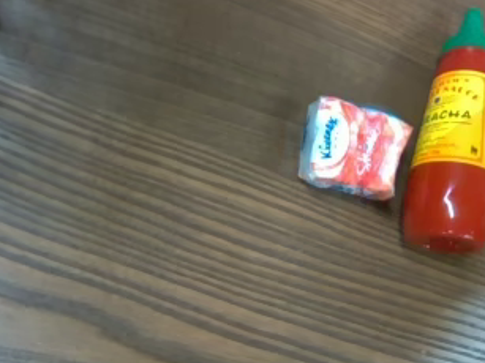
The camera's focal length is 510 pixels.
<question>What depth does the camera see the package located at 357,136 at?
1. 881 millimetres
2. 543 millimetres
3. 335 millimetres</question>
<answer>3.</answer>
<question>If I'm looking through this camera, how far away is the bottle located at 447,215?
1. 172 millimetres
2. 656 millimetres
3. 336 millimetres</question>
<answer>3.</answer>
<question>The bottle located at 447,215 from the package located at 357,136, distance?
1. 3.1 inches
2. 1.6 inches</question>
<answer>1.</answer>
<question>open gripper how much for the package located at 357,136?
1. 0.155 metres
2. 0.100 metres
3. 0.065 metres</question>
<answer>3.</answer>
